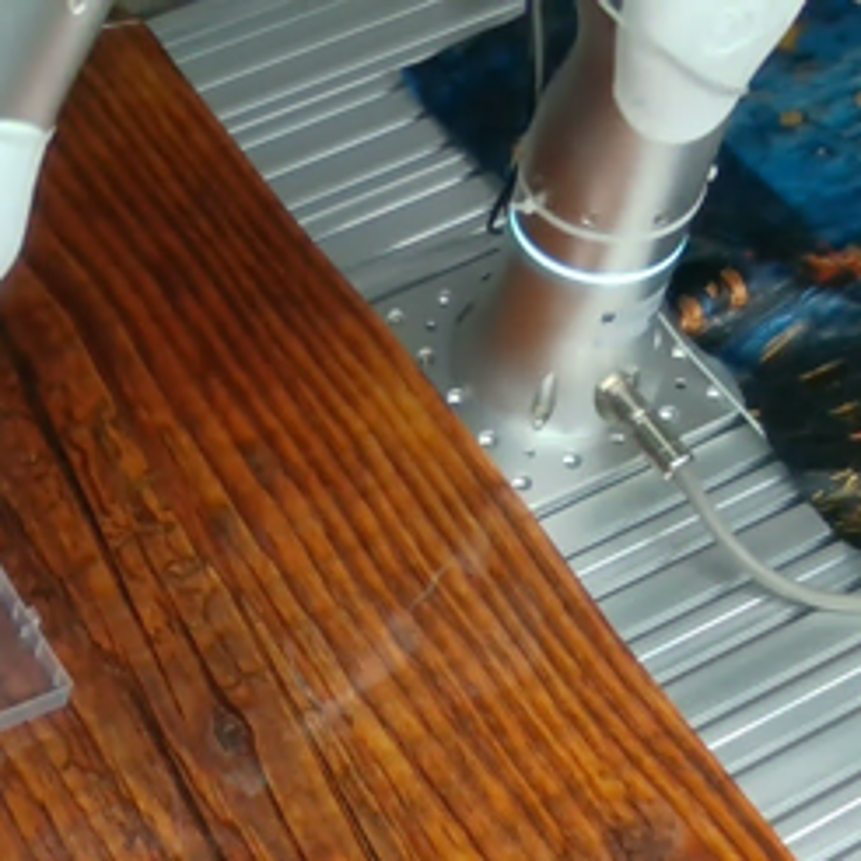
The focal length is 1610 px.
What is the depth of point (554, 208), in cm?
107.3
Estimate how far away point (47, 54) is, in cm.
75.0
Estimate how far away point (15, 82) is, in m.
0.754
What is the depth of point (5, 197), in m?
0.803
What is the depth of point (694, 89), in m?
0.959
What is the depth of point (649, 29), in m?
0.910
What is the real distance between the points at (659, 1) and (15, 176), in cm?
38.0
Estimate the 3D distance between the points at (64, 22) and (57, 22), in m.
0.004
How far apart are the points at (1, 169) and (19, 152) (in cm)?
1.2
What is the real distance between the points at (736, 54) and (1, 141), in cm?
45.4
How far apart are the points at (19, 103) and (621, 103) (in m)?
0.406
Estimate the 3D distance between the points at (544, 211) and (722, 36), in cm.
18.2
